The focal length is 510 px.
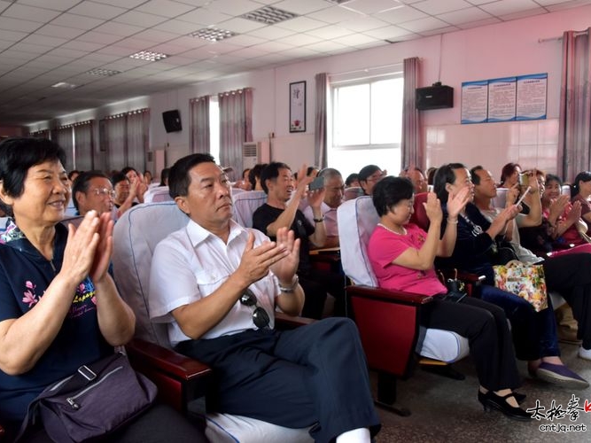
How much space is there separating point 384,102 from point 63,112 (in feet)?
32.2

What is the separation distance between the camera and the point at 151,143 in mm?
11500

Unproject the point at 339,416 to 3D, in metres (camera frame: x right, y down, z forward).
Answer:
(0.12, 0.54, 1.40)

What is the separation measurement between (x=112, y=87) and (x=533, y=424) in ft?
32.5

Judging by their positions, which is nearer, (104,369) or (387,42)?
(104,369)

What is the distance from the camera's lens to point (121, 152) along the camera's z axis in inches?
490

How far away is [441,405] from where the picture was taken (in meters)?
2.50

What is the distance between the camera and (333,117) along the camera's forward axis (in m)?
8.04

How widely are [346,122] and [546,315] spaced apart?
5.71m

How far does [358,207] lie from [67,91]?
971cm

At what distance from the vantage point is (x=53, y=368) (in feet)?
4.34

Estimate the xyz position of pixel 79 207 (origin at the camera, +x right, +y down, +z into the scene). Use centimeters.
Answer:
(-124, -8, 289)

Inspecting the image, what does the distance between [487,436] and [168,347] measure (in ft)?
4.65

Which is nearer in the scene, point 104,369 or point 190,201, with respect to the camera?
point 104,369

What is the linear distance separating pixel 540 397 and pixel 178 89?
9.51 metres

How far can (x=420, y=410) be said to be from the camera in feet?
8.02

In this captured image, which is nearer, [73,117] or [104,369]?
[104,369]

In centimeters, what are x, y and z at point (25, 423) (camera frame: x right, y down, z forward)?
(-66, 50, 124)

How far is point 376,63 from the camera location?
24.0 ft

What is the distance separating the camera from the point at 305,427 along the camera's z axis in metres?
1.56

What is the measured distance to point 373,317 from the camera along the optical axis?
2445mm

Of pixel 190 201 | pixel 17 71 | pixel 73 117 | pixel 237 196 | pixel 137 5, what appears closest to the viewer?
pixel 190 201

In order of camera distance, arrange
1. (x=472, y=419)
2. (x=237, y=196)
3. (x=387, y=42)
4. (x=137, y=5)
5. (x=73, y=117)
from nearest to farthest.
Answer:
1. (x=472, y=419)
2. (x=237, y=196)
3. (x=137, y=5)
4. (x=387, y=42)
5. (x=73, y=117)
